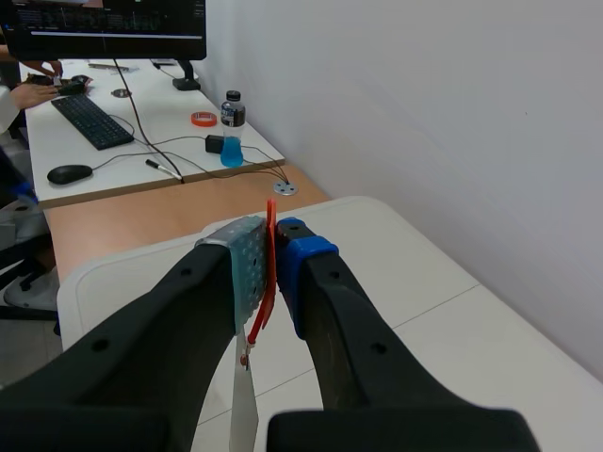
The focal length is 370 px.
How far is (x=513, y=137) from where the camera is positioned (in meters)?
0.61

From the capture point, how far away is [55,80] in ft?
4.48

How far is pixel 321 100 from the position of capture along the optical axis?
3.298 feet

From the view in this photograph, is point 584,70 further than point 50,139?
No

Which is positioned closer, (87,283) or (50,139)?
(87,283)

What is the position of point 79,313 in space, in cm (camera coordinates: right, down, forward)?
(-26.9, 10.6, 43.1)

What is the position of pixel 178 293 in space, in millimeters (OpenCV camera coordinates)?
(-28, 15, 80)

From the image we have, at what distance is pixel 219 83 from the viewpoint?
5.027 ft

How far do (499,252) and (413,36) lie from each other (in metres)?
0.45

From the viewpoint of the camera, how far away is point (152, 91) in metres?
1.46

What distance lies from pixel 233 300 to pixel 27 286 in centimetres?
161.1

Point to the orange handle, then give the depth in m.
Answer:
(270, 268), 0.127 m

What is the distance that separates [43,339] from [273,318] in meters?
1.34

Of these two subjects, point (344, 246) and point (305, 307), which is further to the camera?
point (344, 246)

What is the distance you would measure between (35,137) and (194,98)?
0.58 m

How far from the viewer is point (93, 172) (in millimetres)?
992

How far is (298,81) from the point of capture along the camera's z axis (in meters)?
1.07

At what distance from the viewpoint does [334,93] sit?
95.4 centimetres
